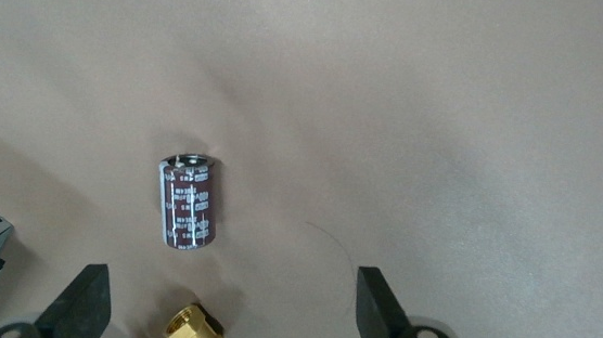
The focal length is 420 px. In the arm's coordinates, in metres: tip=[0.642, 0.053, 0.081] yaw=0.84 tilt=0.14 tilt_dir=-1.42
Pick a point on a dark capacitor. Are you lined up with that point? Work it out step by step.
Dark capacitor: pixel (188, 200)
Where the gripper would land: (254, 207)
Gap right in the picture ~ -0.032 m
Gap up in the picture ~ 0.014 m
Picture right, in the arm's axes = (cos(yaw), sin(yaw)) = (cos(0.84), sin(0.84)) = (0.667, 0.745)
Picture up, in the arm's axes = (-sin(yaw), cos(yaw)) = (-0.745, 0.667)
Move = gap right * picture right + gap up * picture up = -0.032 * (0.667, 0.745) + 0.014 * (-0.745, 0.667) = (-0.032, -0.015) m
Goal = tip + move = (0.642, 0.053) + (-0.032, -0.015) = (0.610, 0.038) m
Distance to move = sqrt((-0.032)**2 + (-0.015)**2) = 0.035 m
Lined up (within 0.02 m)? 0.035 >= 0.02, so no
